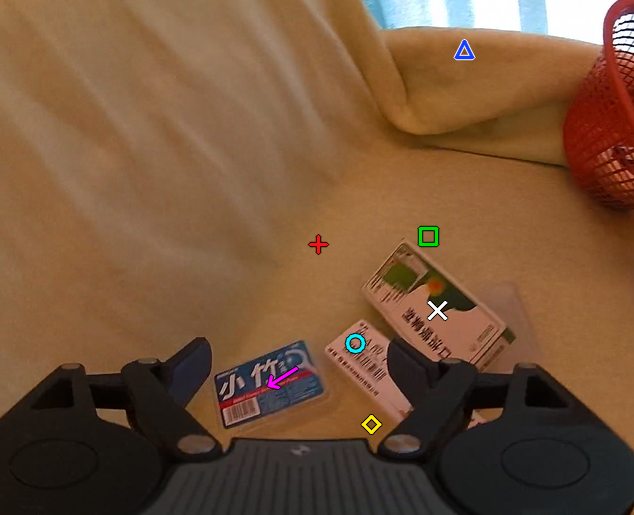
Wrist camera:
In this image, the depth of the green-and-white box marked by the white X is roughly 8.9 inches.
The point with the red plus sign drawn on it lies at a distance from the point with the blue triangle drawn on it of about 12.0 inches.
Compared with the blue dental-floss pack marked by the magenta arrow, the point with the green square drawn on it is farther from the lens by 4.4 inches.
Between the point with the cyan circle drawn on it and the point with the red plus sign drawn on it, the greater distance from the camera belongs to the point with the red plus sign drawn on it.
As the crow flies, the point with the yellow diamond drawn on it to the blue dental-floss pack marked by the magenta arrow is 3.0 inches.
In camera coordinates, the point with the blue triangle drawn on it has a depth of 13.9 inches.
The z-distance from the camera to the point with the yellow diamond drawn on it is 8.7 inches.
